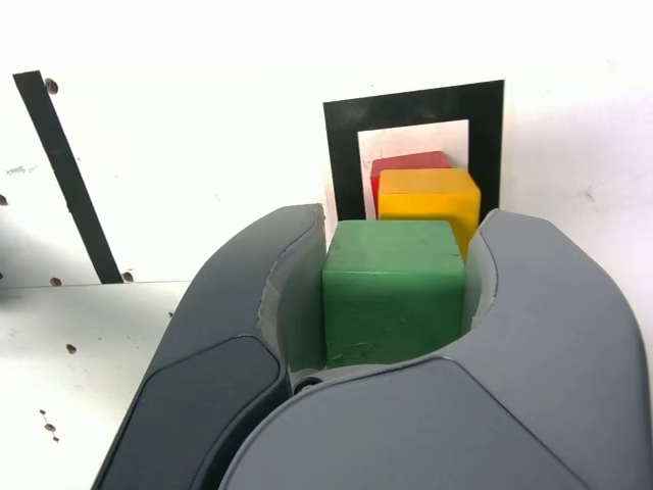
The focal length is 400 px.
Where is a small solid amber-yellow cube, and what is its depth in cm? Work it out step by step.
Pixel: (445, 194)
Edges: (378, 205), (478, 215)
Span in the image = √((478 - 378)² + (215 - 205)²) = 100 px
Real span ≈ 3.9 cm
Depth = focal length · real span / span in the image = 400 · 3.9 / 100 = 15.6 cm
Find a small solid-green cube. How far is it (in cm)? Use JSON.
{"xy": [393, 275], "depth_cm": 11.2}
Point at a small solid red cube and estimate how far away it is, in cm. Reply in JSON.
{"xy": [432, 158], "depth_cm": 22.2}
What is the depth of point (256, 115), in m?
0.234
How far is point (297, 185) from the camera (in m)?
0.249
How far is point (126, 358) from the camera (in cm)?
33.5
